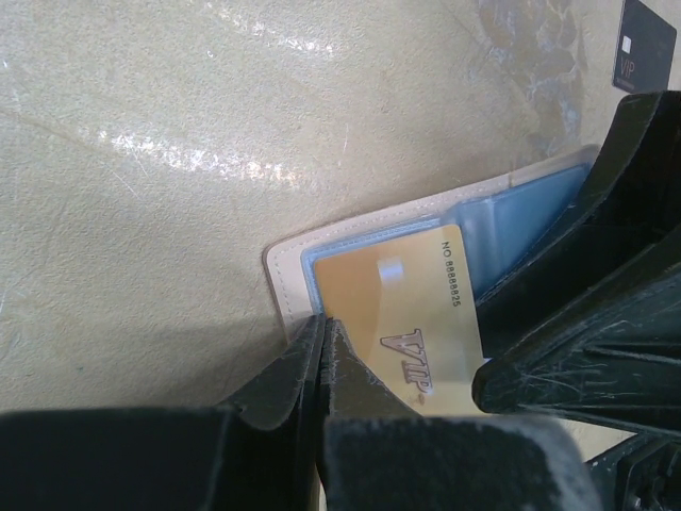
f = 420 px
Q1. What's the distance from my viewpoint to the point at x=315, y=245? Roughly is fine.
A1. approx. 14 cm

Q2. Measured from the camera, is the point at x=654, y=56 farther than the point at x=183, y=324?
A2. yep

Q3. Which is nearest the camera out of the point at x=382, y=410 and the point at x=190, y=49?
A3. the point at x=382, y=410

Q4. How far into the scene is the point at x=419, y=264, counting from the camera? Roughly is fine.
A4. approx. 15 cm

Q5. How far does the point at x=199, y=71 lie from the point of view of this shot? Roughly is fine.
A5. approx. 12 cm

